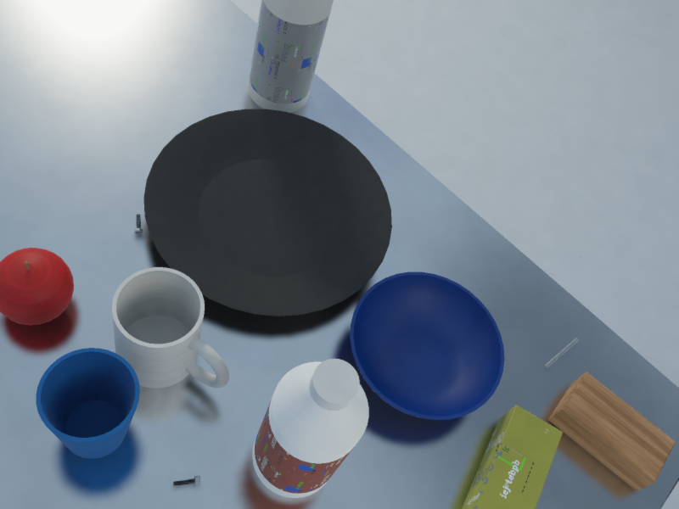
### distance from the plate at (x=268, y=212) to the spot at (x=631, y=269)? Use a full sentence.
The vector from the plate at (x=268, y=212) to the spot at (x=631, y=269) has a length of 1442 mm.

### Can you tell me which is farther away, the bowl at (x=427, y=345) or the cup at (x=88, y=400)? Use a full sentence.
Comparing how far the bowl at (x=427, y=345) and the cup at (x=88, y=400) are from the camera, the farther is the bowl.

### Judging by depth only, is the mug at (x=164, y=320) nearer to the viewer than the spot at (x=653, y=131)? Answer yes or no.
Yes.

### Tell me by how much the spot at (x=673, y=374) is farther from the camera than the spot at (x=295, y=194). Use a full sentence.
Behind the spot at (x=295, y=194), at a greater camera distance, sits the spot at (x=673, y=374), by 1041 mm.

### does the spot at (x=631, y=269) sit closer to the lens than the plate at (x=268, y=212) does
Answer yes or no.
No.

### What's the depth to the spot at (x=589, y=162)? Use a full sentence.
The z-distance from the camera to the spot at (x=589, y=162) is 2081 mm.

### Guess how far the spot at (x=262, y=200) is from the lens. Use a full sentence.
Measured from the camera, the spot at (x=262, y=200) is 729 mm away.

